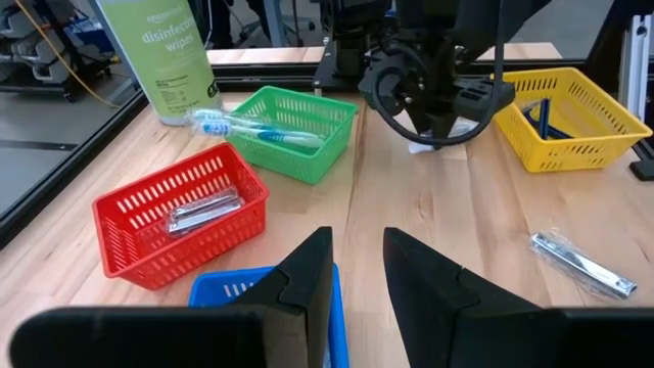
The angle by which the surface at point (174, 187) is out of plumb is 11 deg.
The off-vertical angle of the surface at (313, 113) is 12 deg.
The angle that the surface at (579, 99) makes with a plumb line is 9 deg.
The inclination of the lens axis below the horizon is 44 deg.
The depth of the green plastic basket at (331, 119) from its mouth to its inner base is 0.042 meters.
